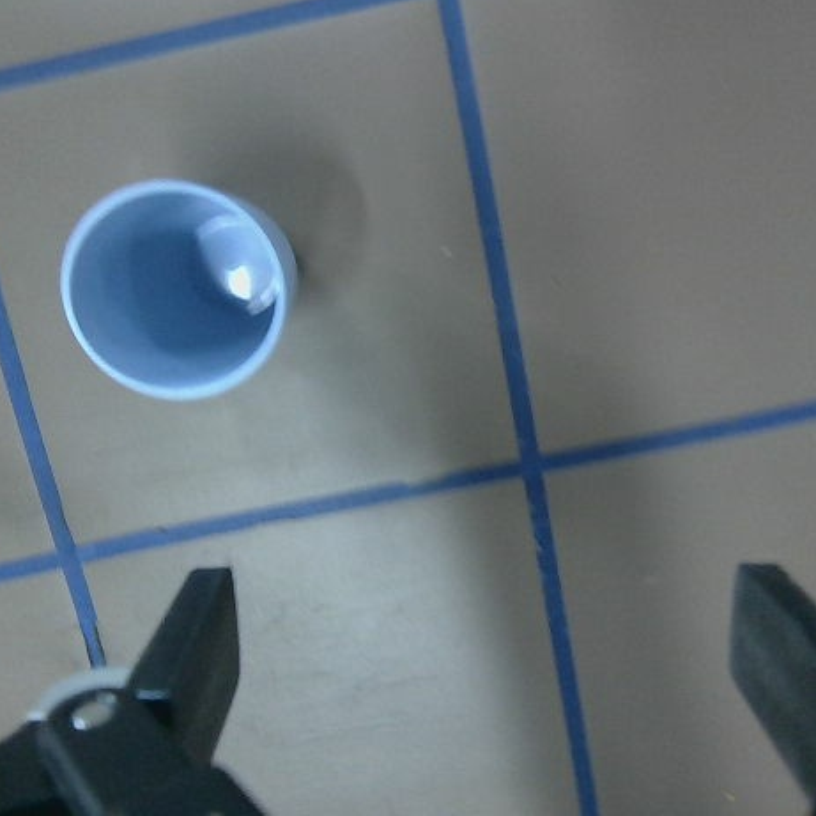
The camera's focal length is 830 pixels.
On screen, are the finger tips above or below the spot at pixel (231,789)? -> Above.
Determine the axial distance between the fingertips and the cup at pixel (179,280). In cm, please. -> 24 centimeters.
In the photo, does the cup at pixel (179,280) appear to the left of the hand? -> Yep.
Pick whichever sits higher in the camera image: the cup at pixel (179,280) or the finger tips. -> The cup at pixel (179,280).
